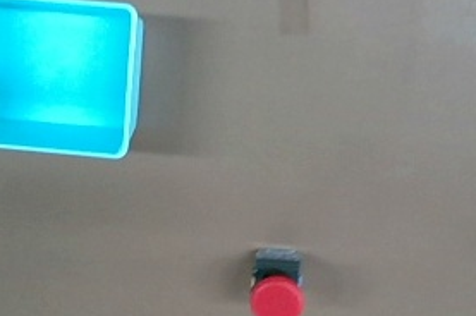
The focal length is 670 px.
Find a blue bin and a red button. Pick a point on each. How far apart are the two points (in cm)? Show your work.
Blue bin: at (26, 72), depth ≈ 53.5 cm
Red button: at (275, 296), depth ≈ 49.1 cm
Gap in the image plane ≈ 26.1 cm
Depth gap = 53.5 - 49.1 = 4.4 cm
Total distance = √(gap in the image plane² + depth gap²) = √(26.1² + 4.4²) = 26.5 cm
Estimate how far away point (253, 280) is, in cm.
53.0
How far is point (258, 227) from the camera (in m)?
0.56
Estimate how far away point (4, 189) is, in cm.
54.5
